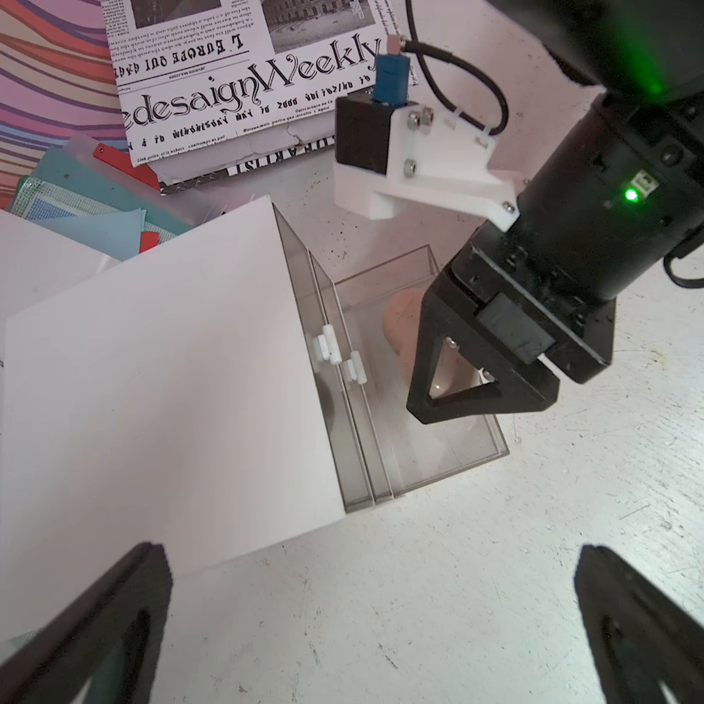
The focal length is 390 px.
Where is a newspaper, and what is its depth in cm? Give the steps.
Location: (226, 69)
Edge pixels: (116, 83), (394, 31)
Size in the image = sqrt((394 - 116)^2 + (83 - 31)^2) = 283 px
True size: about 24.6 cm
Distance = focal length * true size / size in the image = 390 * 24.6 / 283 = 33.9 cm
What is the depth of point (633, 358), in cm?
28.4
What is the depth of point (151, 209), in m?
0.37
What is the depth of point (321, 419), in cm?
16.9
